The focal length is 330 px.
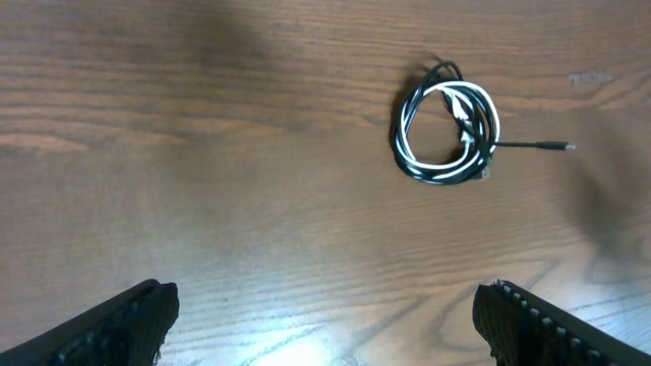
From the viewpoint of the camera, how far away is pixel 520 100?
40.2 cm

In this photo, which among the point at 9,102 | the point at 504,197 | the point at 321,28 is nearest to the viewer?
the point at 9,102

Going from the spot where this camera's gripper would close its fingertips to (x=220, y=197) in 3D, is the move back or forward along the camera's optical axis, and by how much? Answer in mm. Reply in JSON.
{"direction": "forward", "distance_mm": 191}

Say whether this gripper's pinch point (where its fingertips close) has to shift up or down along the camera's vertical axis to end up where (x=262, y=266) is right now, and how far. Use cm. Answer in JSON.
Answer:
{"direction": "down", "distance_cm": 4.0}

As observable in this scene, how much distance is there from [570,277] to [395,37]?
359mm

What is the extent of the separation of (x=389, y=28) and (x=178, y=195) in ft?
0.89

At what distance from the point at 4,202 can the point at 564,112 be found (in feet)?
1.91

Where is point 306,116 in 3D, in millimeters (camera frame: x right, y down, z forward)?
(-21, -64, 316)

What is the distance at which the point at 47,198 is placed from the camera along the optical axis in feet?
0.81

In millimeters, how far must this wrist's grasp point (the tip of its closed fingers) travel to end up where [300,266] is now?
214

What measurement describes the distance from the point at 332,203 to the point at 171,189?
0.14 m

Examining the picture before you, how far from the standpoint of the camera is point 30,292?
0.24 metres

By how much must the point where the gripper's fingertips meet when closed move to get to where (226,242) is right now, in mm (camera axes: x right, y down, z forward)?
(-87, 17, 190)

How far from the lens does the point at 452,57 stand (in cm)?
37.5

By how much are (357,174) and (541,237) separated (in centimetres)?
24.9

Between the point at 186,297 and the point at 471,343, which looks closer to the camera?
the point at 186,297

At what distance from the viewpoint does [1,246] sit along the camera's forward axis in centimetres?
23.7

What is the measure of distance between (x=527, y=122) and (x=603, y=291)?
241 mm

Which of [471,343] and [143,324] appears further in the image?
[471,343]

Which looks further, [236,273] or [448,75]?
[448,75]

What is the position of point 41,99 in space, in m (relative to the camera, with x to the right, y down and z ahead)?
(-0.221, -0.065, 0.252)

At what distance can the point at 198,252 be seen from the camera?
27.7 centimetres

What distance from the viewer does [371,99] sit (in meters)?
0.34

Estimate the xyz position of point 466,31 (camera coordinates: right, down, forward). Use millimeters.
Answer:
(162, -179, 385)

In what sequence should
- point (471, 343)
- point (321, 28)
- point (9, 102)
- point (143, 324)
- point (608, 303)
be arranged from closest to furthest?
point (143, 324) < point (9, 102) < point (321, 28) < point (471, 343) < point (608, 303)

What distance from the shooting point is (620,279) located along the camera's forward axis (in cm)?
43.2

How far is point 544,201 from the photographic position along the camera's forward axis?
401 mm
